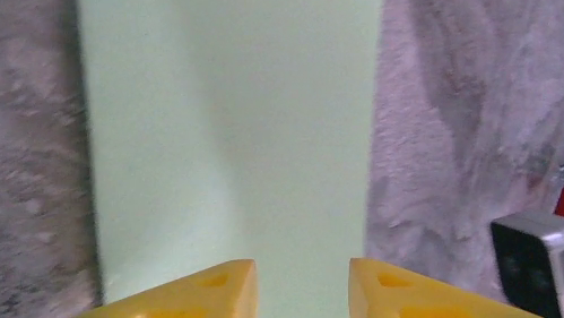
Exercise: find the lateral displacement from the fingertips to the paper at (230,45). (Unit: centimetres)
Left by 2 cm
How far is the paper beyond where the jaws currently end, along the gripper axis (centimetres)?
4 cm
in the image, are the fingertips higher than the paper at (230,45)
No
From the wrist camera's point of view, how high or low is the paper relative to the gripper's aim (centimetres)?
Up by 4 cm
